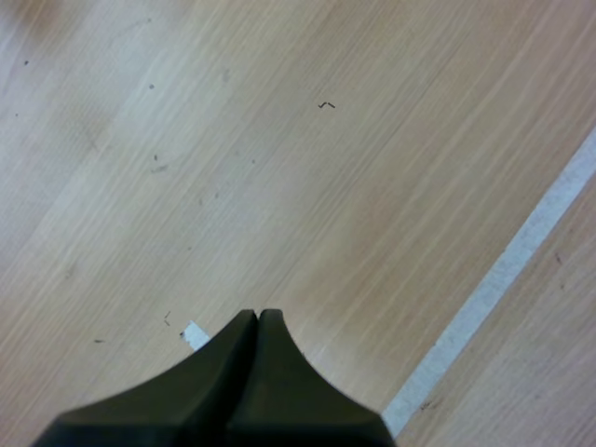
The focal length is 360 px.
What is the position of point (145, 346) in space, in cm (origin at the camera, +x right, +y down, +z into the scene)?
(-9.5, 7.3, 21.8)

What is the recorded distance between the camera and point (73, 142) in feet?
0.81

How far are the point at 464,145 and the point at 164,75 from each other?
0.631 feet

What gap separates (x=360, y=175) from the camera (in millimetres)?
201

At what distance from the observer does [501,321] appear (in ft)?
0.58

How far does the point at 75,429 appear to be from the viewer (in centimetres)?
4.4

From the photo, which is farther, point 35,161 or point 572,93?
point 35,161

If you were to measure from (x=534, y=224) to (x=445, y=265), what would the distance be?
0.156ft

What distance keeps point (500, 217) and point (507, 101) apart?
62 millimetres

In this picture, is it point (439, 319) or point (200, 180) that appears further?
point (200, 180)

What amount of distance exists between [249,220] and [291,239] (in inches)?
1.11

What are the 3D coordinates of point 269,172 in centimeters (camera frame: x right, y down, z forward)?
(-1.9, -3.2, 21.3)

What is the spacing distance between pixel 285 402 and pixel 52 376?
9.51 inches

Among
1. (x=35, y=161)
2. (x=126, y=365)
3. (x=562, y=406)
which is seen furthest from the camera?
(x=35, y=161)

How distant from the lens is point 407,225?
0.633 feet

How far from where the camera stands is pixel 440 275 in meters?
0.19

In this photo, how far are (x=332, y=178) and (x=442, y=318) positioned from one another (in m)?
0.10

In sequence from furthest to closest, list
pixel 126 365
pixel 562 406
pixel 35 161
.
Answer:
pixel 35 161, pixel 126 365, pixel 562 406

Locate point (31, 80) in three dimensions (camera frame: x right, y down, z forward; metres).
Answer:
(-0.200, -0.108, 0.264)

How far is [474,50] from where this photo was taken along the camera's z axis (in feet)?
0.64

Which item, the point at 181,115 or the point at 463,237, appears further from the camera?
the point at 181,115

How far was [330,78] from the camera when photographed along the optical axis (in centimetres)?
21.2

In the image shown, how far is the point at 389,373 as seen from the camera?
0.614 feet
